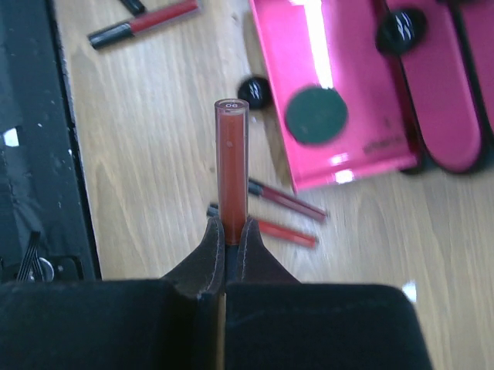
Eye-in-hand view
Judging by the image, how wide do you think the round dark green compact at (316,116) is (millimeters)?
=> 52
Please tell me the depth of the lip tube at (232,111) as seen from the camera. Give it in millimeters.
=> 111
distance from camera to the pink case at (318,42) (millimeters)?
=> 264
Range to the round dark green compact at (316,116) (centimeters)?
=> 26.0
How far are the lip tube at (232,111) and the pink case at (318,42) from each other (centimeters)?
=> 19.4
